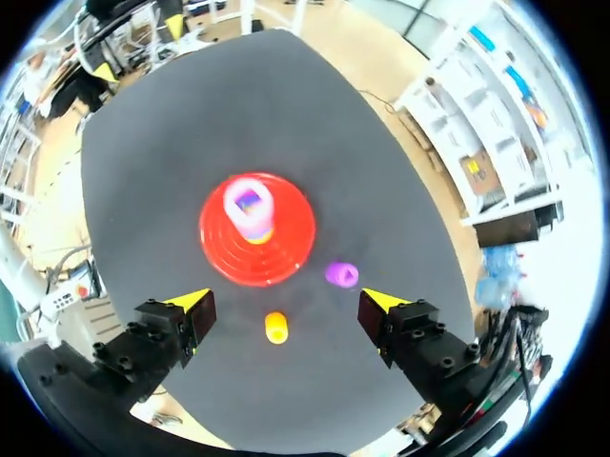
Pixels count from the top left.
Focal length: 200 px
Q1. What distance is the point at (266, 141) from the camera at? [cm]
A1. 33.1 centimeters.

Q2. Estimate the camera's range to the point at (410, 106). [cm]
A2. 114.2 centimeters.

Q3. At what distance from the camera does the point at (228, 73) appear? [cm]
A3. 34.7 centimeters.

Q4. Could you check if the point at (207, 132) is closer to the camera than 60 centimeters? Reply YES or NO.
A4. YES.

Q5. 60 centimeters — is the point at (128, 288) closer than that to the camera? Reply YES or NO.
A5. YES.

Q6. Range to the point at (315, 121)? [cm]
A6. 35.0 centimeters.

Q7. Distance, the point at (128, 176) to the point at (228, 73)? [cm]
A7. 30.9 centimeters.

Q8. Say the depth of the point at (128, 176). [cm]
A8. 28.7 centimeters.

